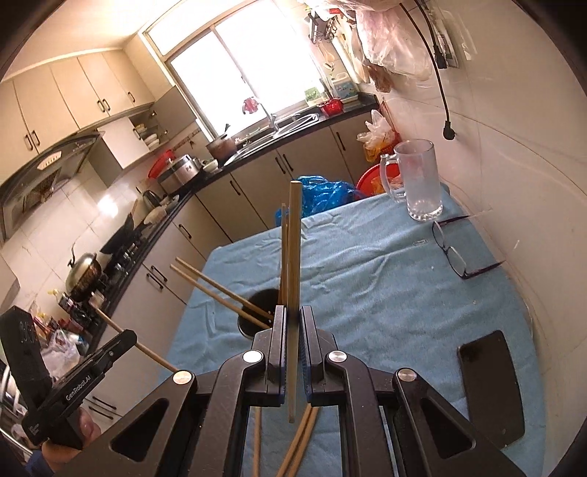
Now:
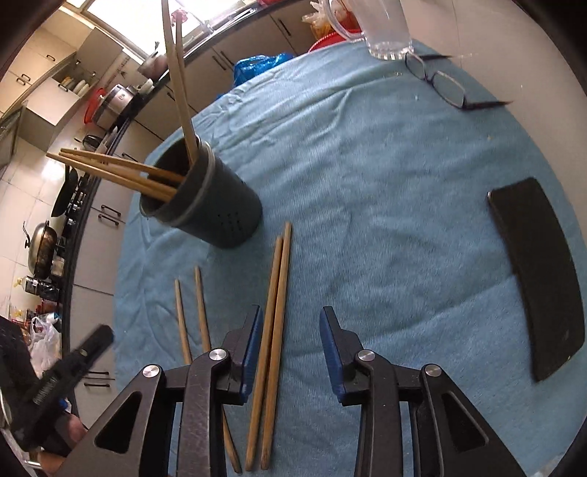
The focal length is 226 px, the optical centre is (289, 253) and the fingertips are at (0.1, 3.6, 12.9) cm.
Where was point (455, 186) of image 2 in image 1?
[438, 342]
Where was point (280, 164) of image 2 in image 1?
[331, 310]
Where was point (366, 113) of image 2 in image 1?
[395, 281]
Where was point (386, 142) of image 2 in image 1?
[403, 307]
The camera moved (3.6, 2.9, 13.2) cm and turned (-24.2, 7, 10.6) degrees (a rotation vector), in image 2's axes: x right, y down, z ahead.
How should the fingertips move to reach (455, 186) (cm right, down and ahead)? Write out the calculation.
Same point in image 1: (438, 342)
Lens distortion: too large to triangulate
Estimated depth ≈ 14.7 cm
Right of the camera ≈ 14.1 cm
Down from the camera ≈ -5.6 cm
From the fingertips = (right, down, depth) - fingertips = (14.1, -5.6, 14.7) - (0.1, 3.6, 12.9) = (14.0, -9.2, 1.8) cm
If I closed now, would that point be between the fingertips? no
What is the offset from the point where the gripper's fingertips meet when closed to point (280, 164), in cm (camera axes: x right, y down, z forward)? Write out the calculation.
Same point in image 1: (331, 310)
Lens distortion: too large to triangulate
Estimated depth ≈ 23.9 cm
Right of the camera ≈ -1.0 cm
Down from the camera ≈ -9.9 cm
From the fingertips = (right, down, depth) - fingertips = (-1.0, -9.9, 23.9) - (0.1, 3.6, 12.9) = (-1.1, -13.5, 11.0) cm
If I closed now, would that point be between the fingertips? no
